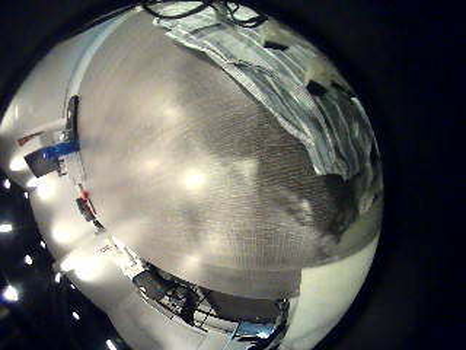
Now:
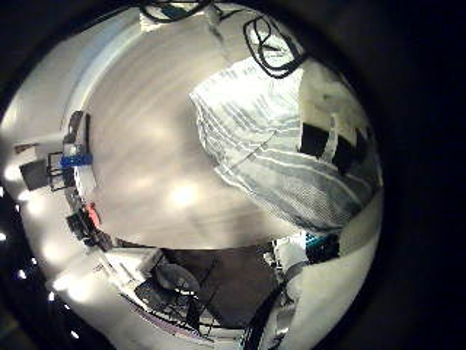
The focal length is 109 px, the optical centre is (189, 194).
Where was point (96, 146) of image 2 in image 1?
[84, 132]
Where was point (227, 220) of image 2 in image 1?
[232, 272]
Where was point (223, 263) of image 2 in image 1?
hidden
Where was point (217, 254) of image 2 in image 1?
hidden
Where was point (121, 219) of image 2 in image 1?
[106, 216]
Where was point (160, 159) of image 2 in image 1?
[122, 145]
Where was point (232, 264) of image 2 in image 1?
hidden
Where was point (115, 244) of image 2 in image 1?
hidden
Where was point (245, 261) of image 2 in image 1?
hidden
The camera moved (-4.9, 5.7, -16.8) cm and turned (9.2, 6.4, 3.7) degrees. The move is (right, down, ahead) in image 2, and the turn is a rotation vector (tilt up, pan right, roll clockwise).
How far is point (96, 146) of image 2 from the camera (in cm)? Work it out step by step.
In image 1: (84, 132)
Lens distortion: too large to triangulate
Estimated depth: about 49.0 cm
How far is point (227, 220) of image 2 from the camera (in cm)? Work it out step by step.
In image 1: (232, 272)
Lens distortion: too large to triangulate
Estimated depth: about 28.7 cm
